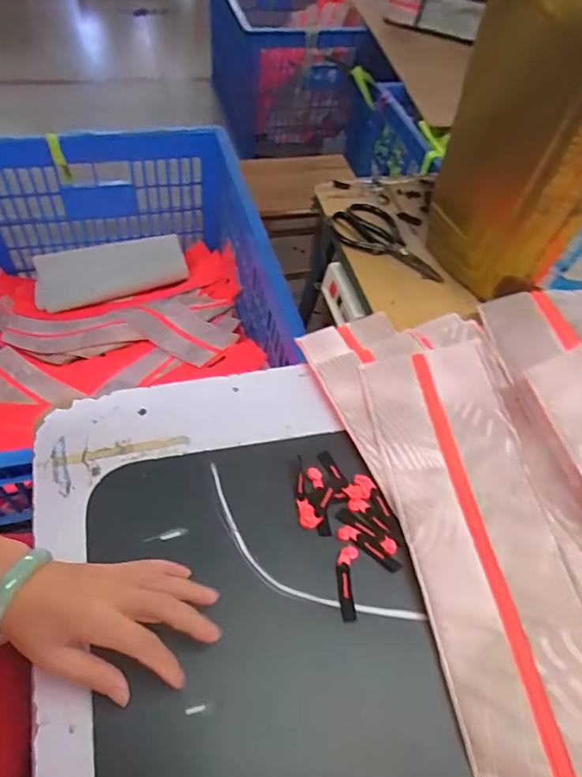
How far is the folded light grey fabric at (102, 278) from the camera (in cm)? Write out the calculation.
Endpoints: (34, 287), (184, 258)
True span ≈ 40.3 cm
Apparent span = sqrt((184 - 34)^2 + (287 - 258)^2) = 153 px
Focal length ≈ 500 px
Distance from the camera = focal length * true span / apparent span = 500 * 40.3 / 153 = 131.7 cm
